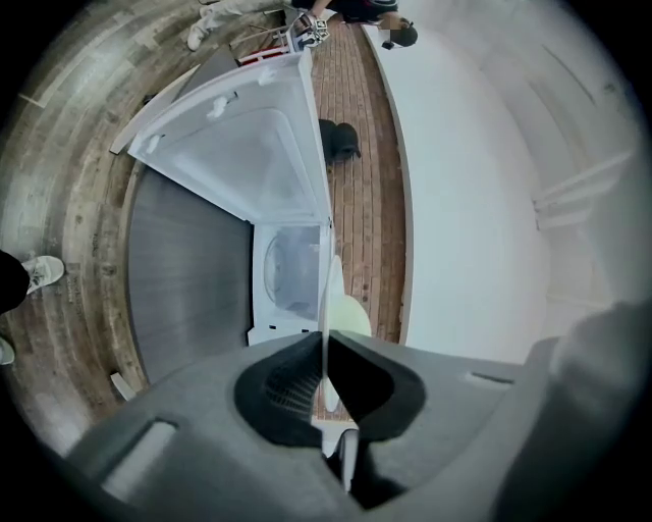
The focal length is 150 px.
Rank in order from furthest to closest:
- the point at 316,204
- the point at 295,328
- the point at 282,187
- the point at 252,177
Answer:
1. the point at 295,328
2. the point at 316,204
3. the point at 282,187
4. the point at 252,177

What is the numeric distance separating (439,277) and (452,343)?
0.449 m

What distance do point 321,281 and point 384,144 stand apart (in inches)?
42.84

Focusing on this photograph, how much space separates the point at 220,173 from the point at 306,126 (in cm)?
16.0

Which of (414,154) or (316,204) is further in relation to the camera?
(414,154)

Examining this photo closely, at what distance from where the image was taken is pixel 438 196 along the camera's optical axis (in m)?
0.743

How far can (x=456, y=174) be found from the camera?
73.0 centimetres

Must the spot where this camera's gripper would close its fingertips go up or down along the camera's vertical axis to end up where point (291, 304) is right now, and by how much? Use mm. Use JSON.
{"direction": "down", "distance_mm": 94}

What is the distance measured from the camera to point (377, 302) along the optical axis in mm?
898

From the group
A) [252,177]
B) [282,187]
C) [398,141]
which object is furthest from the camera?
[398,141]

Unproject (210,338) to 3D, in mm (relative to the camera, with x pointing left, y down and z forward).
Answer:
(272, 188, 287)

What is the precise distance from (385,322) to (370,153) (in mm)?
1128

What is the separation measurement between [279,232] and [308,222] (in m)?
0.112

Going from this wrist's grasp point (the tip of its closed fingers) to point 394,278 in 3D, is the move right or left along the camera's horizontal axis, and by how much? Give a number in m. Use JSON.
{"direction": "right", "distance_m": 0.413}

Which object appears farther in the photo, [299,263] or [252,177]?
[299,263]

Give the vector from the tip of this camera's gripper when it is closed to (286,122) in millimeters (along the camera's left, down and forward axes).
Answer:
(46, -186, 8)

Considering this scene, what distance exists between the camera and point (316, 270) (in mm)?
455

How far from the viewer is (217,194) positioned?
0.828 feet

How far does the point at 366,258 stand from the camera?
2.971ft

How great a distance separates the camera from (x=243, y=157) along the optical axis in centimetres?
16.4

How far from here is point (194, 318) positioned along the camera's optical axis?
0.250 m

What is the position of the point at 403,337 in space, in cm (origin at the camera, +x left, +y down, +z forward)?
(-45.8, 46.3, 78.8)

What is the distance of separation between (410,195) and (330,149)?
1.710 ft

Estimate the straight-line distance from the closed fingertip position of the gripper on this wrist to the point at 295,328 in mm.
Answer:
370

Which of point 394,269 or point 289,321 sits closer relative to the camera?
point 289,321

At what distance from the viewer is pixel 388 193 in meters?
0.897

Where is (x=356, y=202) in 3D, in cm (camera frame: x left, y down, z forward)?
(-18.7, -35.5, 91.3)
